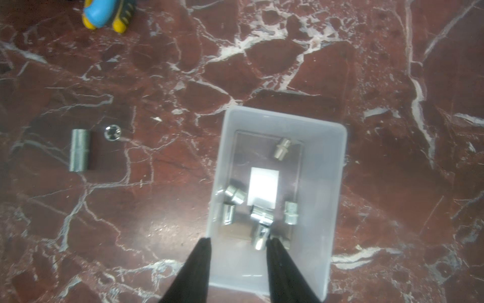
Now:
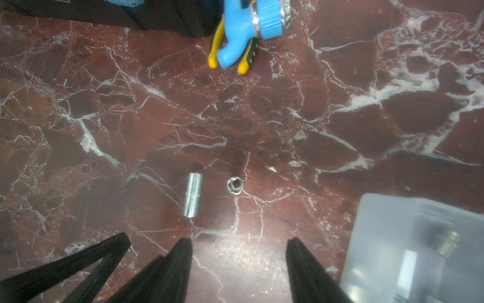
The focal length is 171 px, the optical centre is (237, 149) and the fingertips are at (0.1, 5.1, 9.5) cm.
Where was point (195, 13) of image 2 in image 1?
out of view
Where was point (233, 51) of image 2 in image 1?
[101, 8]
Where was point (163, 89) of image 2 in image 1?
[43, 54]
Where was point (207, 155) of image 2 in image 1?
[94, 114]
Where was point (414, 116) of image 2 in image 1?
[271, 60]
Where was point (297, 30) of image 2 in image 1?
out of view
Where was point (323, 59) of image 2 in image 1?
[195, 17]
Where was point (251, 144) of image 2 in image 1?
[136, 98]
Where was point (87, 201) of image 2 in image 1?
out of view
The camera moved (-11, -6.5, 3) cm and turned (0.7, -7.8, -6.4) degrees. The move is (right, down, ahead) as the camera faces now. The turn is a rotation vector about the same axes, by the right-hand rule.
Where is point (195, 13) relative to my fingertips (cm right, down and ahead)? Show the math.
In image 1: out of view, so can't triangulate
Depth ≈ 18.0 cm
Right of the camera ≈ -4.5 cm
Down from the camera ≈ -13.4 cm
Offset = (right, down, depth) - fingertips = (-4.5, -13.4, 18.0) - (0.1, 5.1, 9.5) = (-4.6, -18.5, 8.5) cm
Is that point where the fingertips would close? no
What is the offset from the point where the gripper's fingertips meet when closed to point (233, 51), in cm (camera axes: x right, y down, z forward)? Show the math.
In image 1: (101, 8)
Lens distortion: small
Corrected for the turn = (101, 8) rotated by (-0.7, 7.8, 6.4) degrees = (151, 11)
Parallax in x = 151 - 233 = -82 px
Pixels from centre = 151 - 237 = -86 px
Depth = (focal length · move right - pixels from centre · move ahead) / parallax = (171 · (-11) - (-86) · 3) / (-82) = (-1881 - (-258)) / (-82) = -1623 / (-82) = 19.8 cm
Right of the camera ≈ -0.5 cm
Down from the camera ≈ -10.6 cm
Offset = (right, down, depth) - fingertips = (-0.5, -10.6, 19.8) - (0.1, 5.1, 9.5) = (-0.6, -15.7, 10.3) cm
Is that point where the fingertips would close? no
